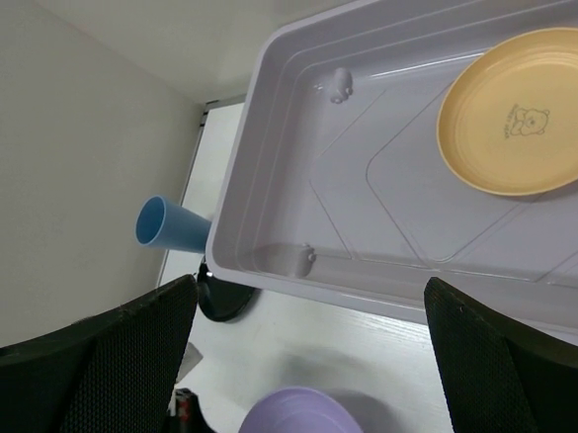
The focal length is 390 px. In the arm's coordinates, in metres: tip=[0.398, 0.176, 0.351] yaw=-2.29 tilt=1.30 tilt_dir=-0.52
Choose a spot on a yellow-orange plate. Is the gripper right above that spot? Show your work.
Yellow-orange plate: pixel (536, 113)
Going straight down, the gripper lands at: (508, 346)
Error right in the picture ≈ 0.072 m
Error up in the picture ≈ 0.248 m
Picture right, in the arm's axes = (cos(yaw), sin(yaw)) = (cos(-2.29), sin(-2.29)) = (-0.659, -0.752)
Picture up, in the arm's axes = (-sin(yaw), cos(yaw)) = (0.752, -0.659)
Move = error right · picture right + error up · picture up = 0.072 · (-0.659, -0.752) + 0.248 · (0.752, -0.659) = (0.139, -0.218) m
New position = tip + move = (0.398, 0.176) + (0.139, -0.218) = (0.537, -0.042) m
Distance to move = √(0.139² + (-0.218)²) = 0.259 m
Lined up (within 0.02 m)? 0.259 ≥ 0.02, so no
